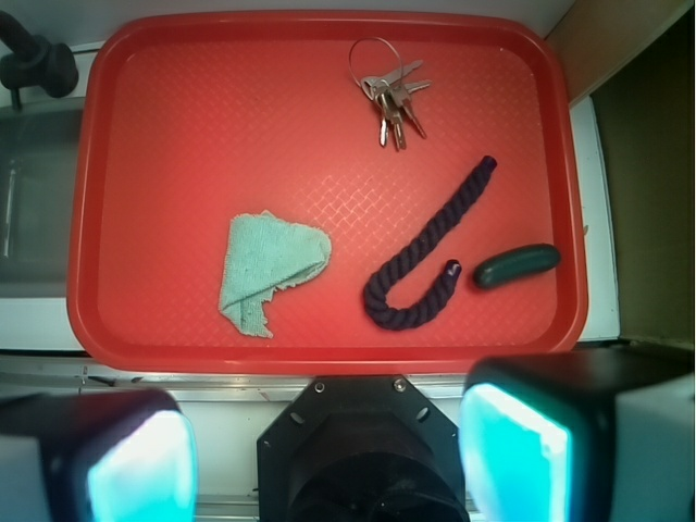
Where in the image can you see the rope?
[418, 248]

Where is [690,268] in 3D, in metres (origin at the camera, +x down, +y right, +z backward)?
(0.001, 0.265, -0.237)

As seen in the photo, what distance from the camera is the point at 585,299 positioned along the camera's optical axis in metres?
0.281

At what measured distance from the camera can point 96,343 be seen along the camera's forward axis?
0.899ft

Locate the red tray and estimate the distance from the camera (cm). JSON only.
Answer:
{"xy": [164, 131], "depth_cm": 30.7}

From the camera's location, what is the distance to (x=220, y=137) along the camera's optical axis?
0.308 meters

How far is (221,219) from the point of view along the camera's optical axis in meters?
0.300

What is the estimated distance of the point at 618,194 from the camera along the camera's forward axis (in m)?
0.302

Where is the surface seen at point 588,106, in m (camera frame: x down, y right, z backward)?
(-0.154, 0.248, -0.322)

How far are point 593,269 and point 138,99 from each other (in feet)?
1.419

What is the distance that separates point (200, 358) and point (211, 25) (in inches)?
11.32

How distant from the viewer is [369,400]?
10.29 inches

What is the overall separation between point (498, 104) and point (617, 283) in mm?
193

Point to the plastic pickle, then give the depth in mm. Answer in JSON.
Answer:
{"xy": [518, 265], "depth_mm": 284}

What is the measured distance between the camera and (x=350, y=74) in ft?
1.035

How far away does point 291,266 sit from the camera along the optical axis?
288 millimetres

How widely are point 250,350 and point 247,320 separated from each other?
0.95 inches
